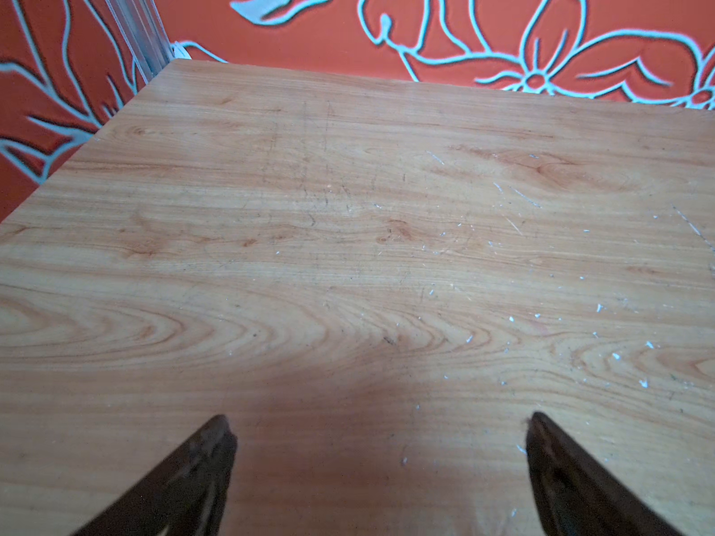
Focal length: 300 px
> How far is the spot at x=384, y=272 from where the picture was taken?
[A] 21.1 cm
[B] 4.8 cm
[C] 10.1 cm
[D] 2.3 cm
A
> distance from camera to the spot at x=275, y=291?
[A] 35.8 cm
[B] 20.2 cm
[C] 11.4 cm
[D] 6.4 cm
B
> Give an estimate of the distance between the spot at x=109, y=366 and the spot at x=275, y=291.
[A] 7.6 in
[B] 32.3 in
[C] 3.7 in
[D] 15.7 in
C
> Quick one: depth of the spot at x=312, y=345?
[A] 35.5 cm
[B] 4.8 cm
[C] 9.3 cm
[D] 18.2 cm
D
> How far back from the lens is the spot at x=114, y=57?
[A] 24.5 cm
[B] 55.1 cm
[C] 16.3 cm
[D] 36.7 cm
D
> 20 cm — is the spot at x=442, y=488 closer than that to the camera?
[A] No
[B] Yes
B
